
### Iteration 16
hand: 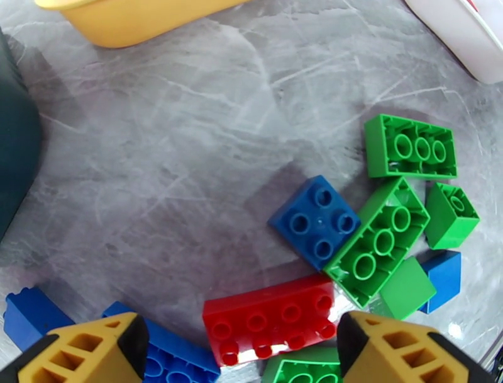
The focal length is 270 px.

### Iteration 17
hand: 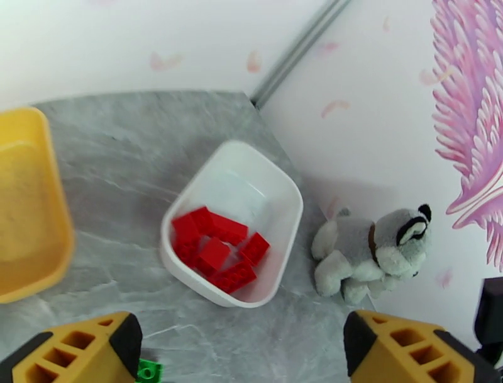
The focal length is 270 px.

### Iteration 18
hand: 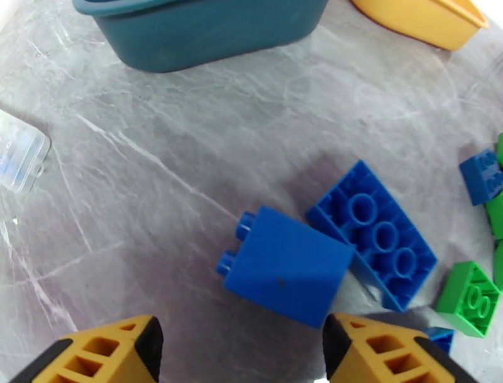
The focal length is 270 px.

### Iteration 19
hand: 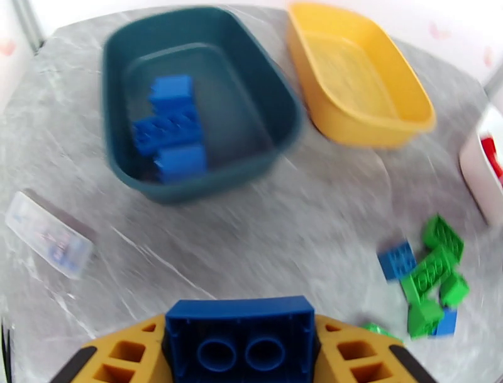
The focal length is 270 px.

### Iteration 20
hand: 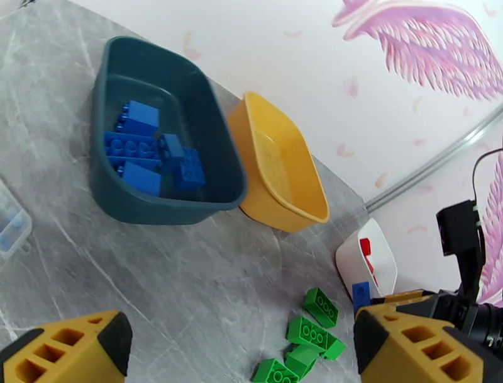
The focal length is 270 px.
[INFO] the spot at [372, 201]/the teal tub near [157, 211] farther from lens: the spot at [372, 201]
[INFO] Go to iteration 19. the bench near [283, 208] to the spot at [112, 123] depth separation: 1.8 in
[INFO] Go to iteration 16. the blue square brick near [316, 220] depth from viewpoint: 4.6 in
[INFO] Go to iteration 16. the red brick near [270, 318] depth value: 4.4 in
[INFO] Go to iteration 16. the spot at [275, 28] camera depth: 5.4 in
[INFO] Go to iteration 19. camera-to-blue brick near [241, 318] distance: 2.9 in
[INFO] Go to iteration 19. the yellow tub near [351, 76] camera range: 12.8 in
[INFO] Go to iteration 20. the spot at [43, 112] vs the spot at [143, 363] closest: the spot at [143, 363]
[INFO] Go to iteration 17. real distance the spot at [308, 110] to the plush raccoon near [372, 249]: 14.3 in
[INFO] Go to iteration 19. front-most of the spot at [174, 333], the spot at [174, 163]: the spot at [174, 333]
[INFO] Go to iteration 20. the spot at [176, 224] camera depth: 10.3 in
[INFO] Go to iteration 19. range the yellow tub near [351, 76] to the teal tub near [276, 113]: 6.9 in
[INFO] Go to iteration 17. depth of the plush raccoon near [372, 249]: 15.0 in
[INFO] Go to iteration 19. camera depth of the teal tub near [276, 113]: 9.6 in
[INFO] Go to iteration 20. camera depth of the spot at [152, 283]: 8.6 in
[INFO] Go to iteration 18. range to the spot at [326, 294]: 3.3 in
